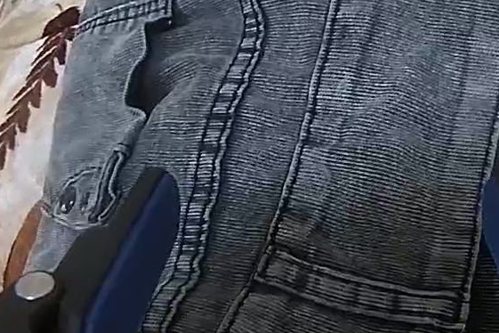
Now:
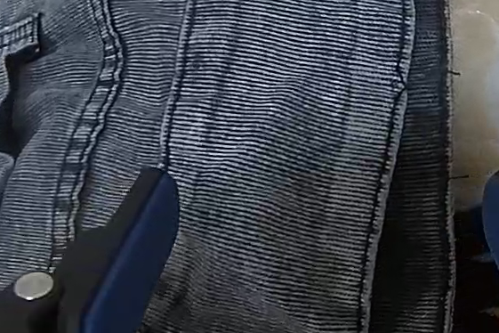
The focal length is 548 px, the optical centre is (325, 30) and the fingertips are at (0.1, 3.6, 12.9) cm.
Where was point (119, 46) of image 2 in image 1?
[261, 20]
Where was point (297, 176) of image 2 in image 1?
[426, 124]
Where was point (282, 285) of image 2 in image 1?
[412, 209]
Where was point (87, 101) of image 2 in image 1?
[231, 64]
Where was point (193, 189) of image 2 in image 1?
[339, 132]
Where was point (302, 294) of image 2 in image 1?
[429, 215]
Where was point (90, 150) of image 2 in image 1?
[237, 102]
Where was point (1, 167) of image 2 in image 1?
[130, 121]
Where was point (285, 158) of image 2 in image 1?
[419, 108]
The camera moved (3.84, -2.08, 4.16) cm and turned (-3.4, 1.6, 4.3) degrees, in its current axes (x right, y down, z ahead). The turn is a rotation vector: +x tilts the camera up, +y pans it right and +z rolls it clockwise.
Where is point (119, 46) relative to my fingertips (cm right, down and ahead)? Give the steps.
Match in image 1: (261, 20)
Lens distortion: too large to triangulate
Depth ≈ 18.1 cm
Right of the camera ≈ -7.2 cm
Down from the camera ≈ 0.6 cm
Offset = (right, down, depth) - fingertips = (-7.2, 0.6, 18.1) - (0.1, 3.6, 12.9) = (-7.3, -3.0, 5.2) cm
Between the fingers? no
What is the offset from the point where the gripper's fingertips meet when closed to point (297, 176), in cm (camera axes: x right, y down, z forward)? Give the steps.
Match in image 1: (426, 124)
Lens distortion: small
With the camera's turn undone = (426, 124) rotated by (3.4, -1.6, -4.3) degrees = (415, 83)
Shift in x = 415 - 297 = 118 px
Pixels from centre = 415 - 325 = 90 px
Depth = (focal length · move right - pixels from centre · move ahead) / shift = (548 · 3.84 - 90 · 4.16) / 118 = (2104.32 - 374.4) / 118 = 1729.92 / 118 = 14.7 cm
Right of the camera = (x - centre x) · depth / focal length = (297 - 325) · 14.7 / 548 = -0.8 cm
Down from the camera = (y - centre y) · depth / focal length = (176 - 30) · 14.7 / 548 = 3.9 cm
Offset = (right, down, depth) - fingertips = (-0.8, 3.9, 14.7) - (0.1, 3.6, 12.9) = (-0.9, 0.3, 1.8) cm
Between the fingers? no
